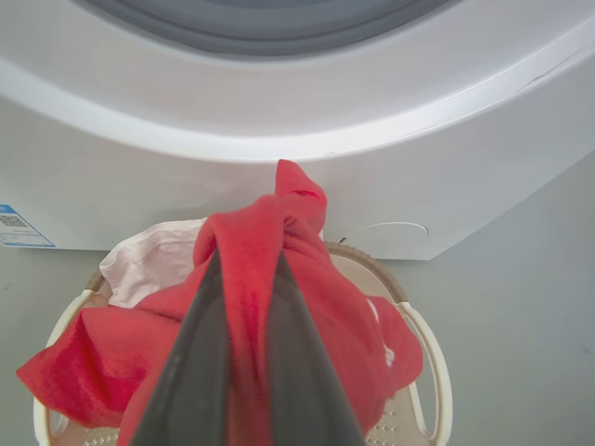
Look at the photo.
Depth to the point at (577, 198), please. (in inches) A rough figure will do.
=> 26
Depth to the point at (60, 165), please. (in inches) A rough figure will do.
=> 9
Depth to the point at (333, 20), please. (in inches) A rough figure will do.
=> 7
